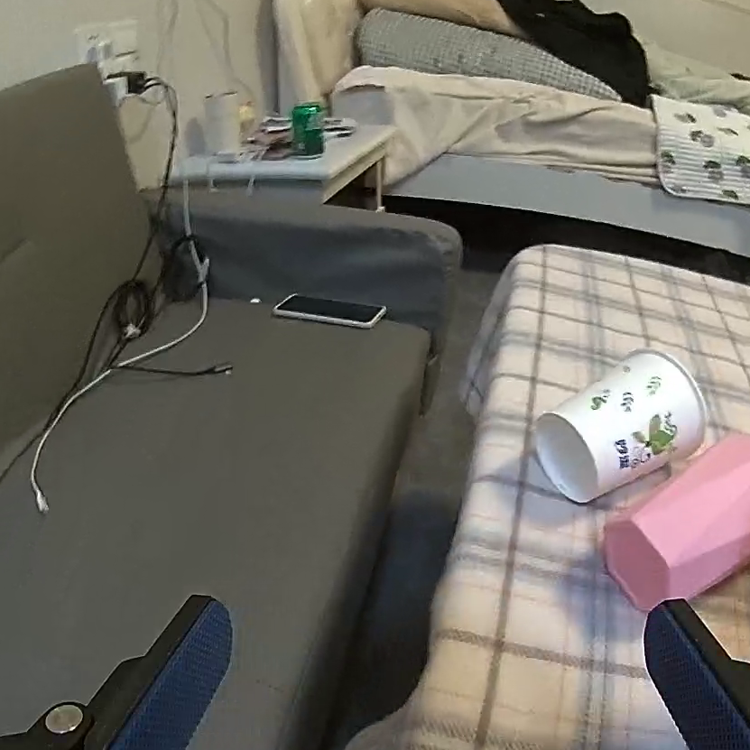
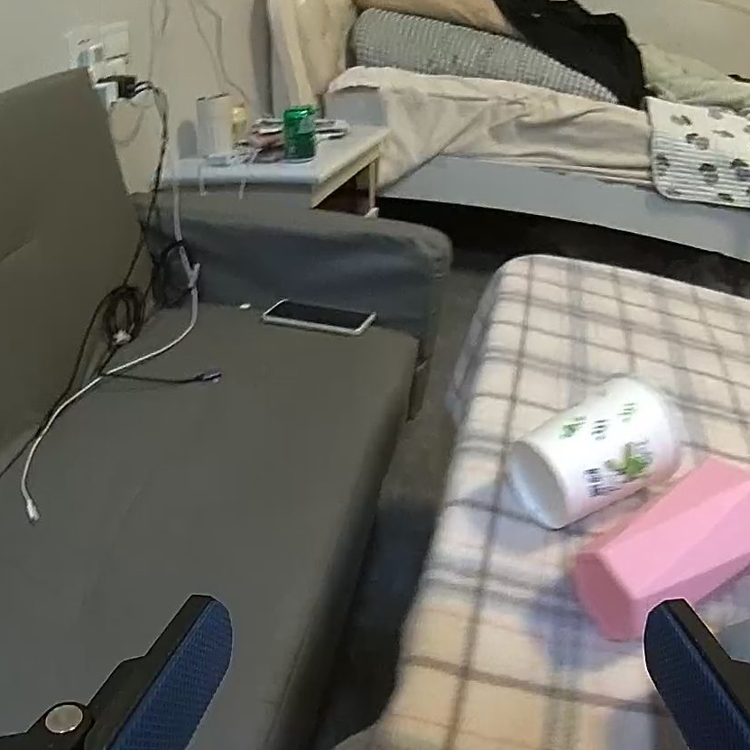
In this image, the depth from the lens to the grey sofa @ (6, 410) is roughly 22.1 inches.
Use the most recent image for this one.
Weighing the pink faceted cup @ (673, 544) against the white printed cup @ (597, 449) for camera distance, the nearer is the pink faceted cup.
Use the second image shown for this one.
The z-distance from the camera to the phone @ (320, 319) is 32.5 inches.
